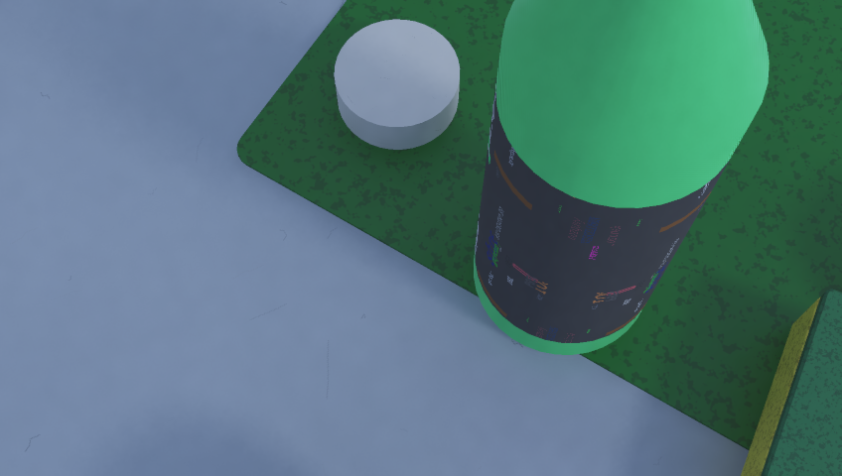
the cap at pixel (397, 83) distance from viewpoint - 43.0 centimeters.
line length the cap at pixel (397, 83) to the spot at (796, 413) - 19.6 centimeters.
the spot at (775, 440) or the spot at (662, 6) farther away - The spot at (775, 440).
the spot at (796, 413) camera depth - 35.7 centimeters.
